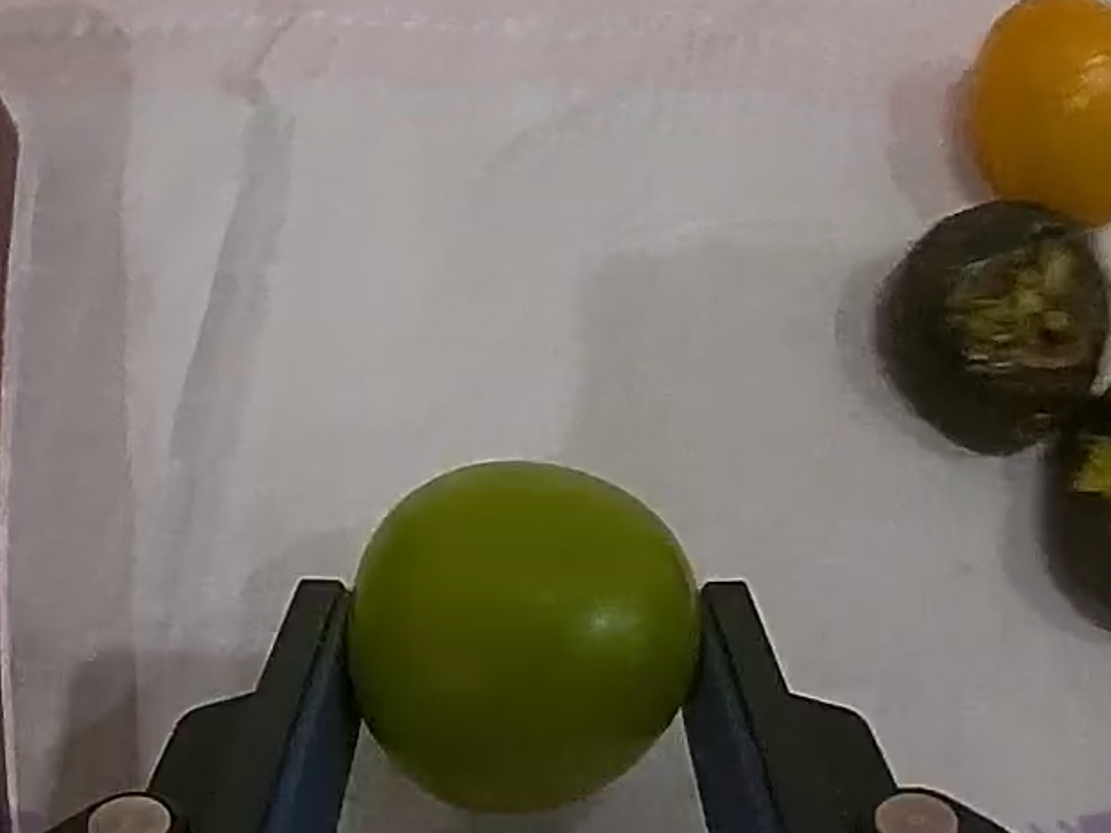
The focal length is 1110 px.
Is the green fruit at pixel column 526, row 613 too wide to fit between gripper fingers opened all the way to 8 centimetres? no
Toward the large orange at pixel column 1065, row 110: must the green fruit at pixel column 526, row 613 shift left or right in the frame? right
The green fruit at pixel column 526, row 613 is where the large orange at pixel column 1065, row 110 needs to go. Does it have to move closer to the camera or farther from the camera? closer
